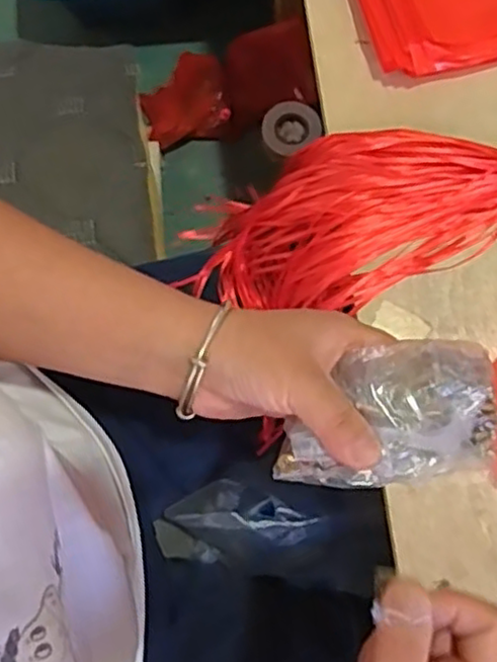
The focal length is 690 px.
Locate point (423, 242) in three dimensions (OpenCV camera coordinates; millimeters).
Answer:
(122, -62, 469)

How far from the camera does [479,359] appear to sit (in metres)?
0.349

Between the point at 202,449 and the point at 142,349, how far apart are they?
0.229 m

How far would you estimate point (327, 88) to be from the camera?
48.9 centimetres

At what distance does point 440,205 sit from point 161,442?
280 mm

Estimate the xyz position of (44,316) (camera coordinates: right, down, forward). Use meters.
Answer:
(-0.103, -0.008, 0.351)

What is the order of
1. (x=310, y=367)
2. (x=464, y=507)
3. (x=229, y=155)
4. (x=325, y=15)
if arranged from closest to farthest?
(x=310, y=367) < (x=464, y=507) < (x=325, y=15) < (x=229, y=155)

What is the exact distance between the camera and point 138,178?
0.681 m

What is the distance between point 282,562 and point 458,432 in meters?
0.338

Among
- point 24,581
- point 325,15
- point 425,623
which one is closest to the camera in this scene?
point 24,581

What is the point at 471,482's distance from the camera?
0.453 metres

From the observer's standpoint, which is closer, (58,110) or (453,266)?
(453,266)

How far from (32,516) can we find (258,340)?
12.8 centimetres

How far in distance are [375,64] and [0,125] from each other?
0.416m

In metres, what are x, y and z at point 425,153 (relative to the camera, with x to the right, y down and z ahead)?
(0.124, -0.124, 0.468)

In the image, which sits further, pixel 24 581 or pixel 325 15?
pixel 325 15

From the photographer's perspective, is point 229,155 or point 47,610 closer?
point 47,610

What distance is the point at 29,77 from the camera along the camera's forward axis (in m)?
0.743

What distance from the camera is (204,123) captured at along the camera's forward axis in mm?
892

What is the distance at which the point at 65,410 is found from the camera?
47.6 centimetres

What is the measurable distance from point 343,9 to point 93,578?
1.368 feet

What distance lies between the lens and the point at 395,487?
44.9 cm

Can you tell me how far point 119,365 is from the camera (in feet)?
1.190
